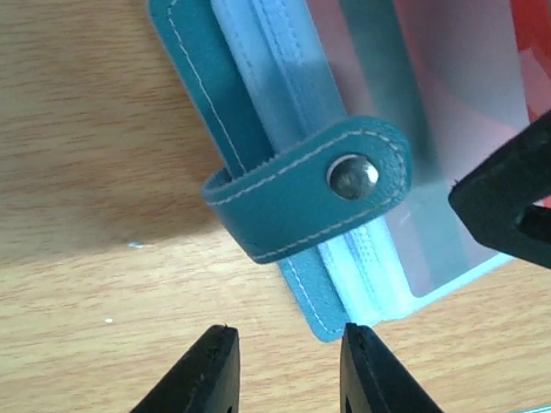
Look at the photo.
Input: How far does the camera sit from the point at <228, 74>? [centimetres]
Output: Somewhere near 9.6 centimetres.
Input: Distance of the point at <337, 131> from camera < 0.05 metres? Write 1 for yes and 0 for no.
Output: 0
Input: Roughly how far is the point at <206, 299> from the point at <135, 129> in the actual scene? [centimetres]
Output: Close to 5.2 centimetres.
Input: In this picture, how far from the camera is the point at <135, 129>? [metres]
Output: Roughly 0.110 metres from the viewpoint.
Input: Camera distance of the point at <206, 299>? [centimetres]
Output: Maybe 13.3 centimetres.
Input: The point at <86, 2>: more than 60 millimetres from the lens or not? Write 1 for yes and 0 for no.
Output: 1
